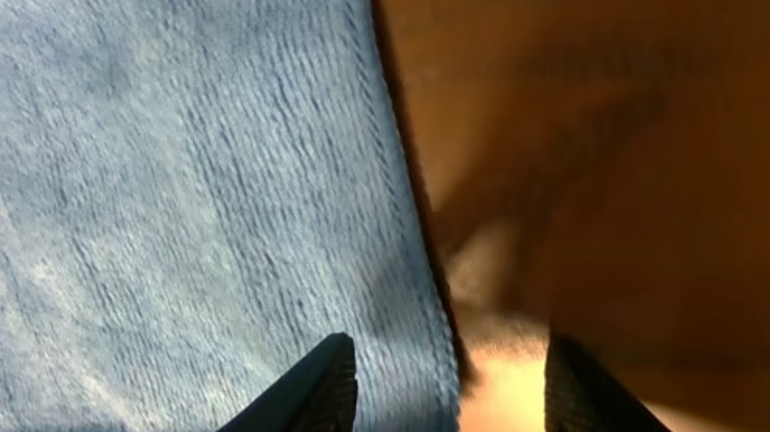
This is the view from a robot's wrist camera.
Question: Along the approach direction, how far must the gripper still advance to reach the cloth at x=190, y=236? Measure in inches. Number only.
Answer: 1.1

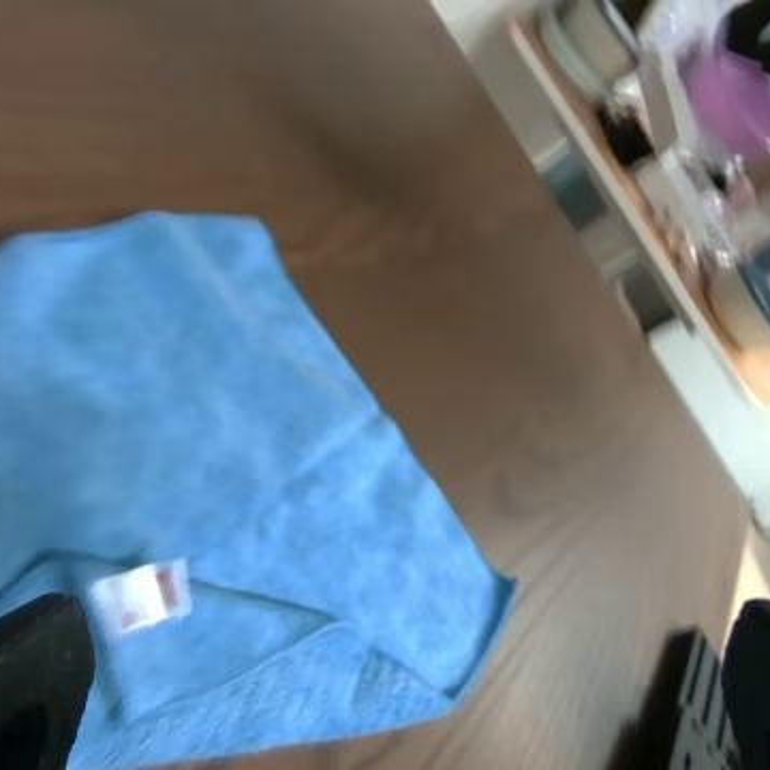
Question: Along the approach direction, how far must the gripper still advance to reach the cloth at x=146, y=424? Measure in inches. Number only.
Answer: 7.7

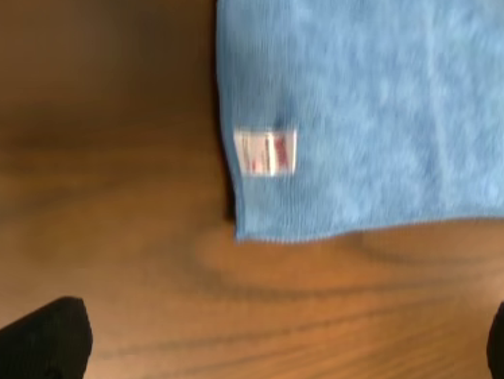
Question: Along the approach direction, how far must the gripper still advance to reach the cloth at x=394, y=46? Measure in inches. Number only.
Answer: 7.8

